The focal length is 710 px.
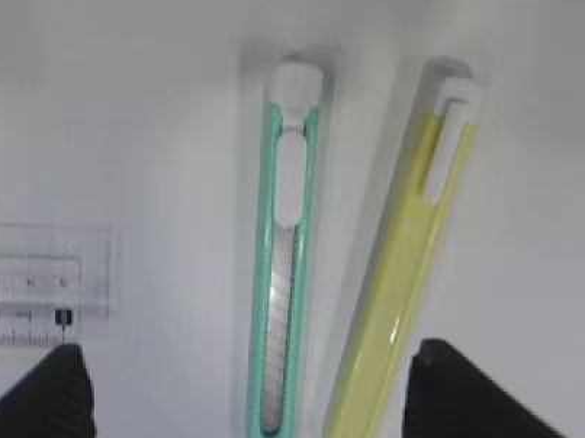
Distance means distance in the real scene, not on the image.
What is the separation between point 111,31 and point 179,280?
0.261ft

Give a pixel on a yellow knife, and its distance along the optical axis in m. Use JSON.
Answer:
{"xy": [401, 263], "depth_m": 0.223}

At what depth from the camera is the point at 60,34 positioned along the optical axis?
0.21 m

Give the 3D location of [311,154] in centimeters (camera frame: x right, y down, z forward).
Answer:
(0.6, -1.9, 21.2)

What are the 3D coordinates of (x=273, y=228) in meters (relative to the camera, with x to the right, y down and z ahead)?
(-0.006, 0.003, 0.219)

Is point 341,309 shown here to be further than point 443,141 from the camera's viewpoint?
Yes

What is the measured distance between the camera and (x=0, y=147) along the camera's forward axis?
8.39 inches

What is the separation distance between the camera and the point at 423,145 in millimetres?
213

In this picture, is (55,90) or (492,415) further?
(55,90)

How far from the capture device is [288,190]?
21.1cm

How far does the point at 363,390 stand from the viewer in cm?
23.2

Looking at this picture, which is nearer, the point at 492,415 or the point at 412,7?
the point at 492,415

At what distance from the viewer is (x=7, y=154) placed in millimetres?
214

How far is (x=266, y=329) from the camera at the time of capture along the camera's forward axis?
22.7 centimetres

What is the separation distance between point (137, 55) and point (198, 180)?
0.137 feet

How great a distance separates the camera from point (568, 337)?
9.45 inches

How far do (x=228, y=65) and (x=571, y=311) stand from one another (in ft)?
0.44

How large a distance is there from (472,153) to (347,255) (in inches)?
1.97

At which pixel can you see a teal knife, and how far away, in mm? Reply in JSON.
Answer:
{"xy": [280, 263], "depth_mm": 226}
